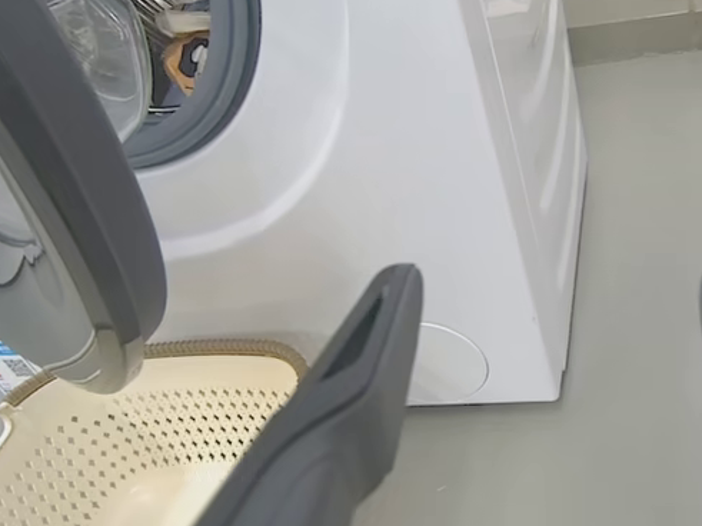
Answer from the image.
Depth estimate for the spot at pixel (x=13, y=72), please. Measure in centimeters.
26.9cm
Which is closer: the spot at pixel (x=180, y=227), the spot at pixel (x=476, y=279)?
the spot at pixel (x=476, y=279)
Does the spot at pixel (x=506, y=77) appear deeper in the image than the spot at pixel (x=689, y=6)?
no
Can you tell how far the spot at pixel (x=278, y=308) is from the camera (centimeters)?
61.1cm
Estimate how far from the lens the spot at pixel (x=591, y=142) is. Measure in centimeters.
92.5cm
Can you measure the spot at pixel (x=689, y=6) to the spot at pixel (x=180, y=227) (centimeters)?
83.8cm
Report the point-to-point distance between the spot at pixel (x=506, y=77) and the spot at pixel (x=476, y=279). Measure in centimeters.
15.1cm
